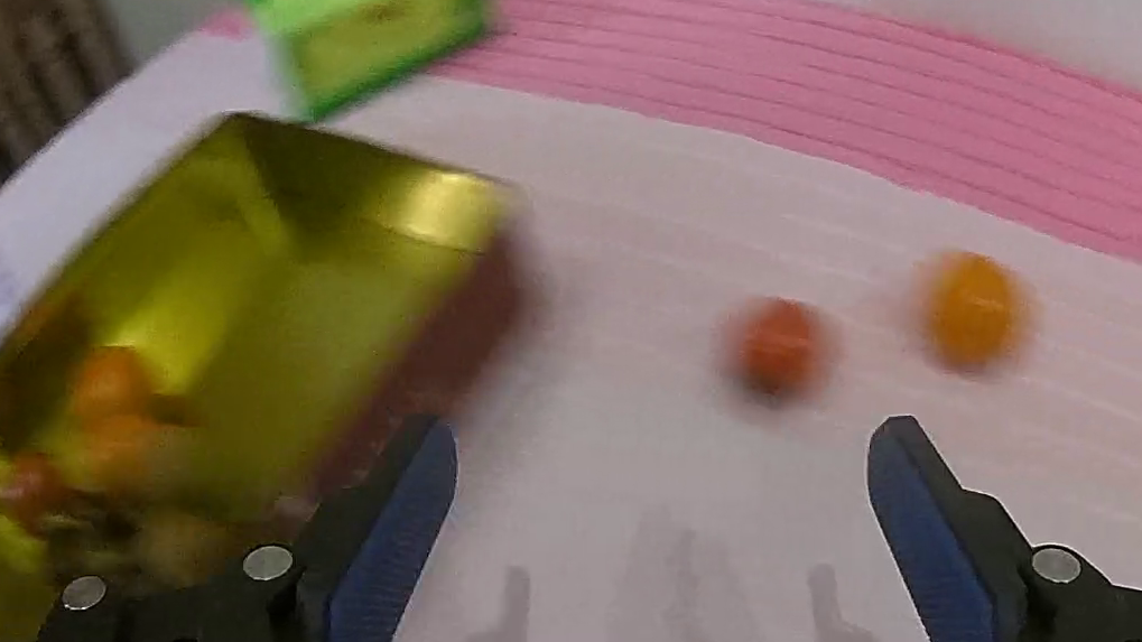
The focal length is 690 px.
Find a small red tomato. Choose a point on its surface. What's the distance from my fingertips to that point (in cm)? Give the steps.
Where the fingertips would meet: pixel (667, 432), depth ≈ 12.9 cm
Small red tomato: pixel (773, 341), depth ≈ 20.1 cm
Ahead = object depth - fingertip depth = 20.1 - 12.9 = 7.2 cm
Right of the fingertips ≈ 3.2 cm
Down from the fingertips ≈ -0.7 cm
Total distance = √(ahead² + right² + down²) = √(7.2² + 3.2² + (-0.7)²) = 7.9 cm
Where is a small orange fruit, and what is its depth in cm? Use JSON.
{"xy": [972, 309], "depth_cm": 20.1}
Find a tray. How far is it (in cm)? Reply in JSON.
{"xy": [230, 243], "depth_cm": 27.4}
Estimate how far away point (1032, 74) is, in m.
0.335
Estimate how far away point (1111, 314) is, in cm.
22.4
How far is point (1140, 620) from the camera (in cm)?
6.0
